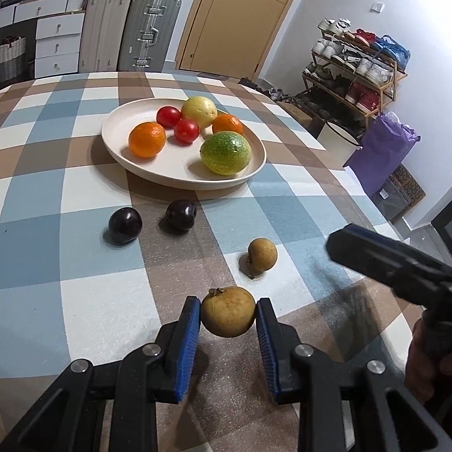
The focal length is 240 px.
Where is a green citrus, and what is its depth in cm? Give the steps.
Pixel: (226, 153)
Edges: (206, 168), (244, 137)
Size in the image = sqrt((244 - 206)**2 + (168 - 137)**2) = 49 px
Physical size ~ 5.0 cm
Depth = focal length * physical size / size in the image = 240 * 5.0 / 49 = 24.5 cm
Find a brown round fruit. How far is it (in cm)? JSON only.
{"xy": [228, 312], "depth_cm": 11.1}
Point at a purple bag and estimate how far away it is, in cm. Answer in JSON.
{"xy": [384, 153], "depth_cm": 109.3}
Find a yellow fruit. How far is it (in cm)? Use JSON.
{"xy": [199, 112], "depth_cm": 27.1}
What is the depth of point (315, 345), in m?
0.174
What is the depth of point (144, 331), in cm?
14.1
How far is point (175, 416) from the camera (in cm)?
11.4
